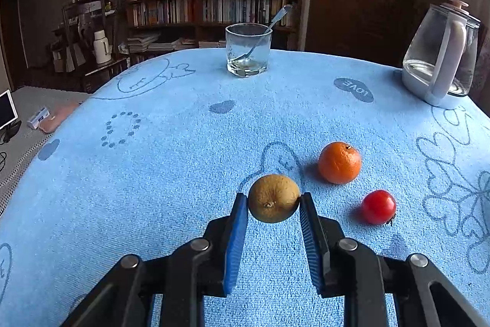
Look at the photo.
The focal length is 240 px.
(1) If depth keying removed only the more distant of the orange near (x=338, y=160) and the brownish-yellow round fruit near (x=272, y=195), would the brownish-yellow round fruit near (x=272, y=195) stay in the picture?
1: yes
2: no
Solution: 1: yes
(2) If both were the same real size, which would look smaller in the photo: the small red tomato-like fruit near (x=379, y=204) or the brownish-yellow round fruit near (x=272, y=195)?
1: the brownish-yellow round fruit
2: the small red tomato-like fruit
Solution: 2: the small red tomato-like fruit
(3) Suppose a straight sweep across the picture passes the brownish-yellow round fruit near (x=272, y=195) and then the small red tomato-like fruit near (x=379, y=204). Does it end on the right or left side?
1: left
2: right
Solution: 2: right
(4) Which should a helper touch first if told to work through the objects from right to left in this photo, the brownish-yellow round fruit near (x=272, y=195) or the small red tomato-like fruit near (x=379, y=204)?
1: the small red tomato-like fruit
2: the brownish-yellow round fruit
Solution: 1: the small red tomato-like fruit
